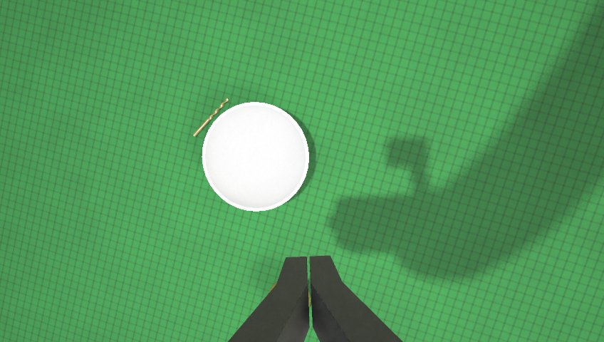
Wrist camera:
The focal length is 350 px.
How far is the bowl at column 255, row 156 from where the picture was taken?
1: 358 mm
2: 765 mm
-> 1
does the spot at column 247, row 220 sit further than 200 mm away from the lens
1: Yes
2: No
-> 1
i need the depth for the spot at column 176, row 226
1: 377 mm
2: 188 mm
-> 1
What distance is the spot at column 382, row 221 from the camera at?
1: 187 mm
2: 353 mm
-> 2
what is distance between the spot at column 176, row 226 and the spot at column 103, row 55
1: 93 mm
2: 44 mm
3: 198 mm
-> 3
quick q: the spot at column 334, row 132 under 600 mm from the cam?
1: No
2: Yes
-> 2
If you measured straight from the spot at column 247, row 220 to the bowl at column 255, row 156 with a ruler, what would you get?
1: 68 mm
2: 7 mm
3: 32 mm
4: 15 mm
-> 1
